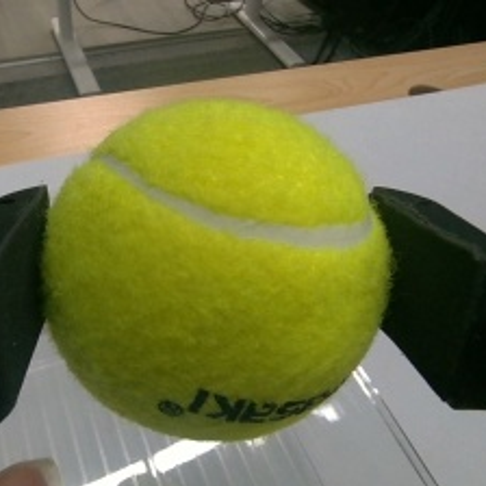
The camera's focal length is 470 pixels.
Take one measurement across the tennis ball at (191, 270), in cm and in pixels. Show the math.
Actual span ≈ 6.8 cm
Edges: (44, 270), (389, 270)
Span in pixels = 389 - 44 = 345 px
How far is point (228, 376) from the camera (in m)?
0.080
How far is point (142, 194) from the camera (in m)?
0.082
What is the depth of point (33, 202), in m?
0.100
